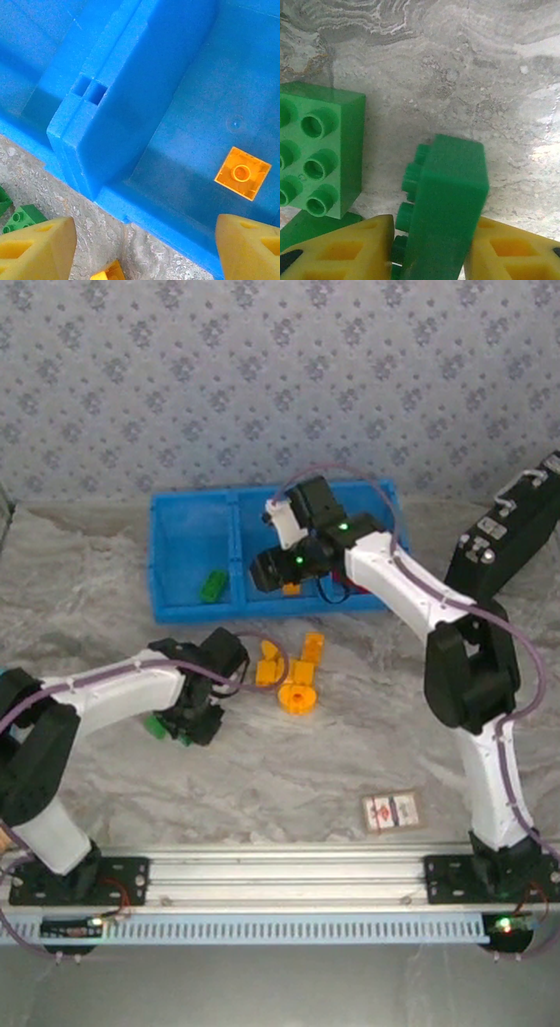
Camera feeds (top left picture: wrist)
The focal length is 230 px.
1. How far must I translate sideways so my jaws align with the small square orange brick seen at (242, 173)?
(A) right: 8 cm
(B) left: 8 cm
A
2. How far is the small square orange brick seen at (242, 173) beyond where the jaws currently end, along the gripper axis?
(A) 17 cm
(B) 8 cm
B
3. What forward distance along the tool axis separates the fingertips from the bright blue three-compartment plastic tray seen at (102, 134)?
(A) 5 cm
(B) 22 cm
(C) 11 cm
A
